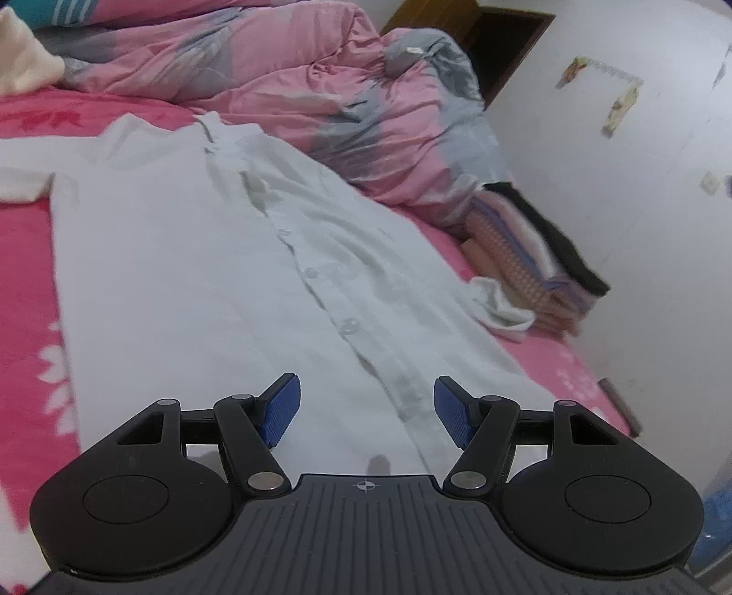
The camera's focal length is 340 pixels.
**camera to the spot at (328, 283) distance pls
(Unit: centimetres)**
About 28.5 cm.

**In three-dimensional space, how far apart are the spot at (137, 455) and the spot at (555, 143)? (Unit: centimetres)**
About 192.9 cm.

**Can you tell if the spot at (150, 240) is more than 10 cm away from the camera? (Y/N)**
Y.

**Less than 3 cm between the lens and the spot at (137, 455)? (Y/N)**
N.

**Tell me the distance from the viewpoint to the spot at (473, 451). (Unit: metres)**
About 0.070 m.

